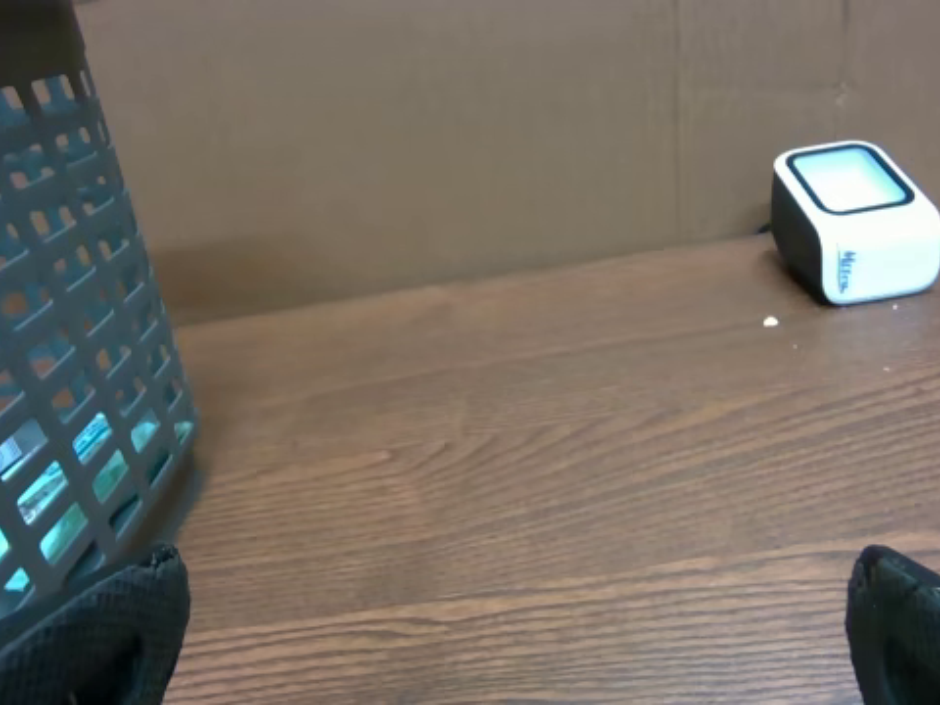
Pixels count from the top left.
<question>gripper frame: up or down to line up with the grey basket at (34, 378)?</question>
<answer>down</answer>
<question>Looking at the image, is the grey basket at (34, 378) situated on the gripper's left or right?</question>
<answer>left</answer>
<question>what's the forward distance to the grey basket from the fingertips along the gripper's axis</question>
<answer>about 17.3 cm</answer>
